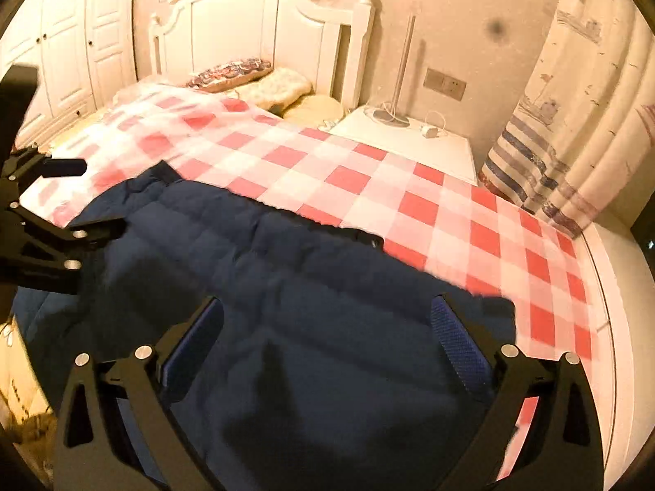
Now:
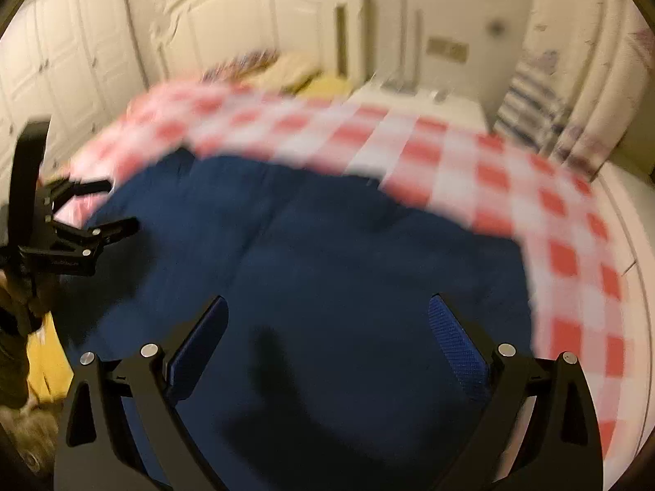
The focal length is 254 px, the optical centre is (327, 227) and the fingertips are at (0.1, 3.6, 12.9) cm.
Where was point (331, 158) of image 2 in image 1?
[327, 205]
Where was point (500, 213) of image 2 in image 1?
[490, 278]
